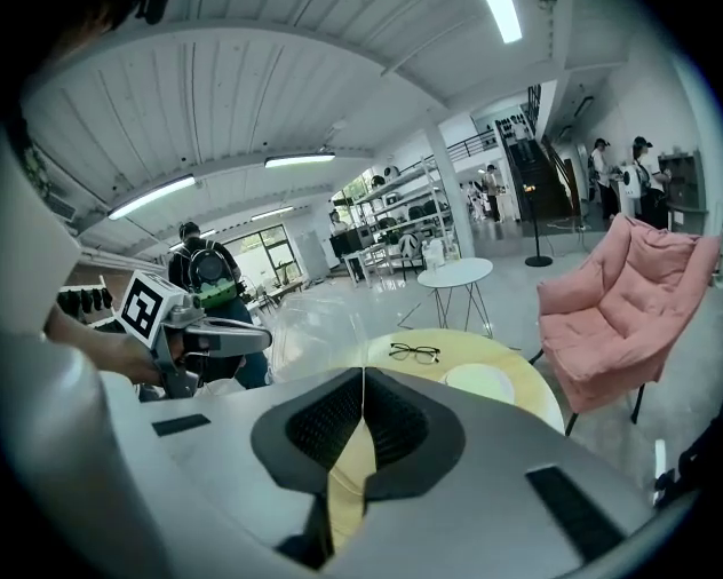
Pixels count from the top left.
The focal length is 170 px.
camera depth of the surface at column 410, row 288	2.80 metres
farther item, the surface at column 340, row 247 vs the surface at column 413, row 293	the surface at column 340, row 247
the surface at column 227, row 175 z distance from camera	2.31 metres
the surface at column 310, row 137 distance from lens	2.32 metres
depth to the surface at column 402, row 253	3.01 metres
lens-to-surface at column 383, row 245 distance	3.73 metres
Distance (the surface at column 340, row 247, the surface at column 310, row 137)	2.29 metres
